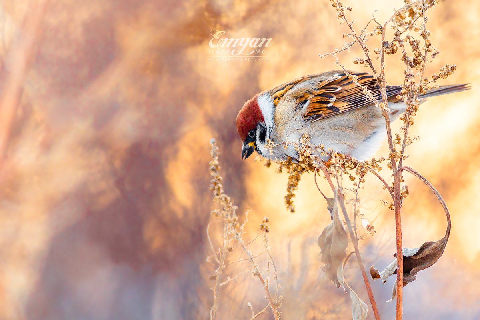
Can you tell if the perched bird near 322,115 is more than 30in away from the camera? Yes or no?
no

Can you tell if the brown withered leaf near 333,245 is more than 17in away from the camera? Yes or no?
no

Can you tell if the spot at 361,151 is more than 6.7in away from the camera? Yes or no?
yes

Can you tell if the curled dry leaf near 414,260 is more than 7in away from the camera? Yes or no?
yes

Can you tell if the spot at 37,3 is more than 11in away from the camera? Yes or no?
yes

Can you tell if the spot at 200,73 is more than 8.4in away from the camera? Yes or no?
yes

